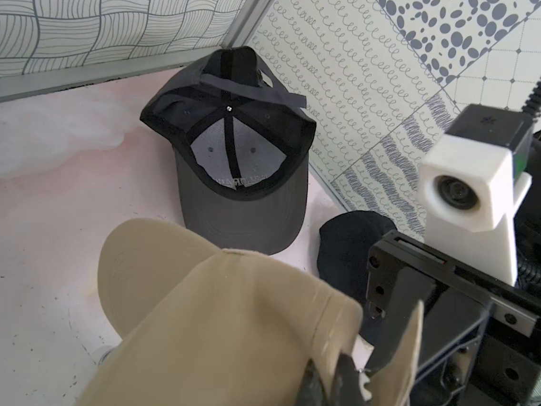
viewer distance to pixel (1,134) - 0.37 meters
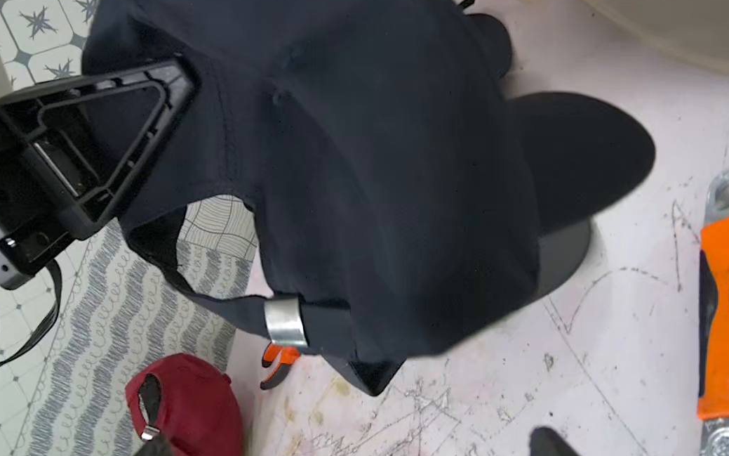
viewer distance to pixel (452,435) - 0.38 meters
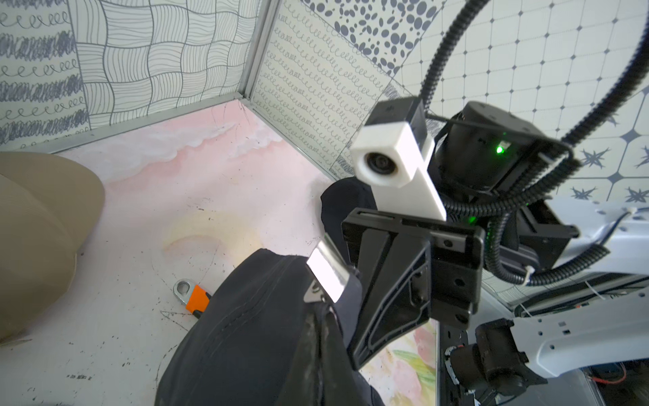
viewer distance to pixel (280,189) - 0.51 meters
